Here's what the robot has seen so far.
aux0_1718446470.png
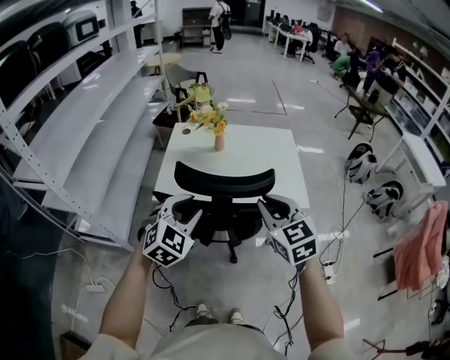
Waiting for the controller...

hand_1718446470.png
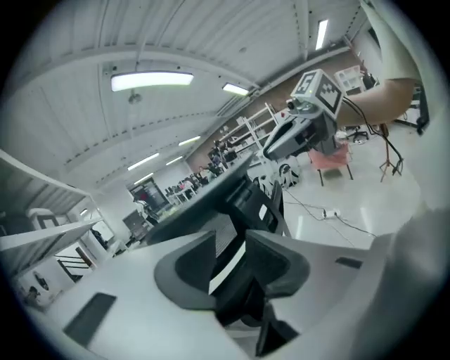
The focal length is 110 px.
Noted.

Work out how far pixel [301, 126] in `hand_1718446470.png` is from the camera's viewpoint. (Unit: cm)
The estimated depth of pixel [301, 126] in `hand_1718446470.png` from the camera is 15.3 centimetres.
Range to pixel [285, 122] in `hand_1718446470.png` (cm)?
Pixel [285, 122] in `hand_1718446470.png` is at a depth of 21.2 centimetres.
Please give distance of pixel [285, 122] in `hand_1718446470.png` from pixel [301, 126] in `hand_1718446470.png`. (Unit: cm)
The actual distance between pixel [285, 122] in `hand_1718446470.png` and pixel [301, 126] in `hand_1718446470.png` is close to 7.2 centimetres.
